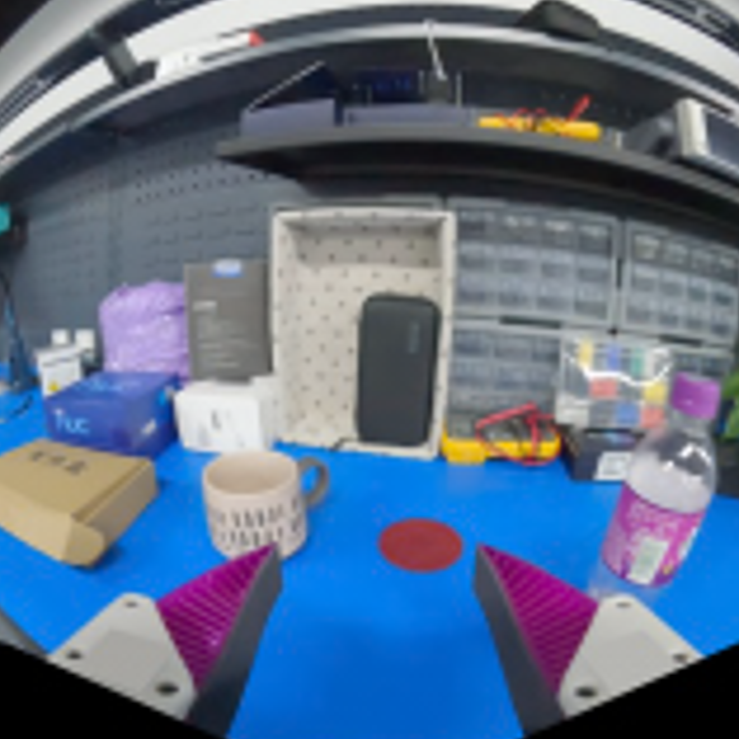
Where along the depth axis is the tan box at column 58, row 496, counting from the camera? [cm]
Around 32.1 cm.
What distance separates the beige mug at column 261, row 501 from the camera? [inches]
13.2 in.
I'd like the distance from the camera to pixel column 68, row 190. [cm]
Looks like 90.0 cm.
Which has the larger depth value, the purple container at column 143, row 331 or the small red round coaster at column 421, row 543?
the purple container
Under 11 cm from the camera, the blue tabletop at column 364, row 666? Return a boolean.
False
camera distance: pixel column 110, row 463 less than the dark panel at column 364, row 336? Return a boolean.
True
